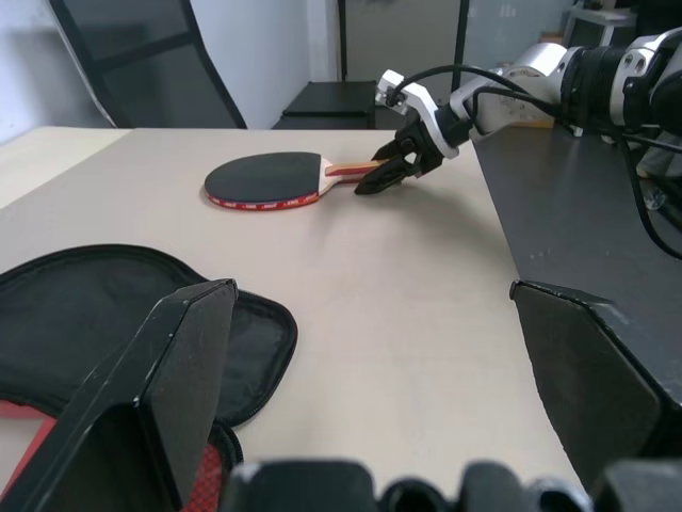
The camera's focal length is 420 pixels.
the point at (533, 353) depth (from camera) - 0.094 meters.
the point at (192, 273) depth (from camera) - 0.368 meters.
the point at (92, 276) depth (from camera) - 0.365 meters.
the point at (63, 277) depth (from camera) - 0.365 meters.
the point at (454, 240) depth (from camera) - 0.411 meters.
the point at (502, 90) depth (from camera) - 0.381 meters.
